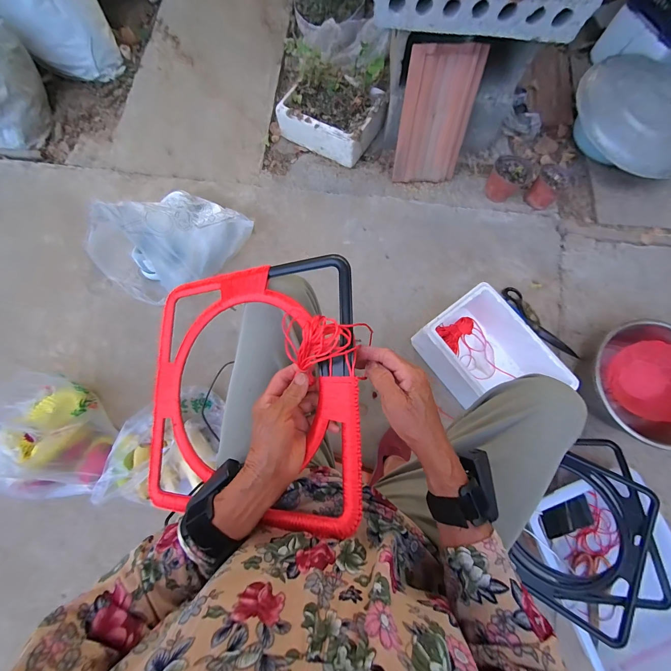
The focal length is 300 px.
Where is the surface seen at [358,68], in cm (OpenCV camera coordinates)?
(7.8, -91.9, 103.1)

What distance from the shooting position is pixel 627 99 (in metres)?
0.978

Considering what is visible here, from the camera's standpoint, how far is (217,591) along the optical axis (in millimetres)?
237

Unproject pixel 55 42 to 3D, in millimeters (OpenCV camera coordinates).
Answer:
(-959, -1001, 1023)

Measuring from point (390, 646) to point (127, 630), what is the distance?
0.225m

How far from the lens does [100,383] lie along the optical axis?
831mm

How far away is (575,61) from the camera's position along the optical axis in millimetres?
1206

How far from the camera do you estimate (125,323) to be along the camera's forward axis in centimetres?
91.3

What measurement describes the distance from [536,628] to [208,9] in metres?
1.932

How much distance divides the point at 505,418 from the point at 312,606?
346 mm

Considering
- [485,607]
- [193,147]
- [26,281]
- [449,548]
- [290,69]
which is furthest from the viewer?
[290,69]

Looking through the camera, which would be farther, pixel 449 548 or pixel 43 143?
pixel 43 143

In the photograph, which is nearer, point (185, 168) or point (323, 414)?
point (323, 414)

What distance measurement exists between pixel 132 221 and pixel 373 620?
83.7 centimetres

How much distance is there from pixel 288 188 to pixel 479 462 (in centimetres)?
98.8

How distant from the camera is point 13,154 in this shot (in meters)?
1.083

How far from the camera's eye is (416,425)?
12.17 inches

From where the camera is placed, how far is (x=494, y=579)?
27.1cm

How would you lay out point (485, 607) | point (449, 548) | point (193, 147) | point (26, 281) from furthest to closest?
point (193, 147) → point (26, 281) → point (449, 548) → point (485, 607)

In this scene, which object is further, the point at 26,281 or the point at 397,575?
the point at 26,281

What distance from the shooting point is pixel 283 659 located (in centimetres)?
19.4

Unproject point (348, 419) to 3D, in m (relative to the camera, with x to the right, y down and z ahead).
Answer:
(0.015, 0.095, 0.339)

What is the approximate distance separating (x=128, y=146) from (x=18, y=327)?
0.705 meters
